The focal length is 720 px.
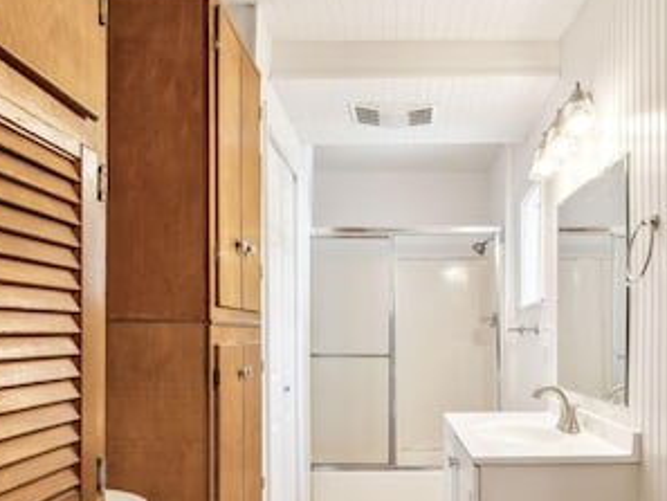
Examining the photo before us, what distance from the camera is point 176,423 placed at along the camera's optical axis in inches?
74.7

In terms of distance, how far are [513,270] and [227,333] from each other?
2.45 meters

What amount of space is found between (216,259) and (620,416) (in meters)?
1.29

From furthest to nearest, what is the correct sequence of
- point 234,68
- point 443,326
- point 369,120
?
point 443,326 → point 369,120 → point 234,68

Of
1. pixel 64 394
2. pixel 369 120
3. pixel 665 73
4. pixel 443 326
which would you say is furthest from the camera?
pixel 443 326

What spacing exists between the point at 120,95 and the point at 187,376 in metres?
0.75

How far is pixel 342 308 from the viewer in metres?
4.63

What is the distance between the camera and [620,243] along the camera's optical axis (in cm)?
213

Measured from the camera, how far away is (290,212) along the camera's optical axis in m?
3.68

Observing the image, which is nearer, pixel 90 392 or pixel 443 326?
pixel 90 392

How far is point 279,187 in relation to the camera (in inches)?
134

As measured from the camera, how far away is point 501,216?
14.4 ft

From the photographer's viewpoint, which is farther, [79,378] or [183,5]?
[183,5]

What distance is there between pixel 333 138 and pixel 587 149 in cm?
173

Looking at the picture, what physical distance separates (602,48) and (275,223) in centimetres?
150

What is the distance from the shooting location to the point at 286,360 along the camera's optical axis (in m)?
3.40

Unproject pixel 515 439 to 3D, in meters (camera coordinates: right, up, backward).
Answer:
(0.61, -0.63, -2.33)

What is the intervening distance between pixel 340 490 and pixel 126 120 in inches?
106

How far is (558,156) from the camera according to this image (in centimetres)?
274

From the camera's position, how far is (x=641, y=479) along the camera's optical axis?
189cm

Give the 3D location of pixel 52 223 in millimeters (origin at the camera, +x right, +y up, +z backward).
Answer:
(-346, 29, -946)

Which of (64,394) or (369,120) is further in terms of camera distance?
(369,120)

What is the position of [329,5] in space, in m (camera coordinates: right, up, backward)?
(-0.01, 0.90, -2.85)
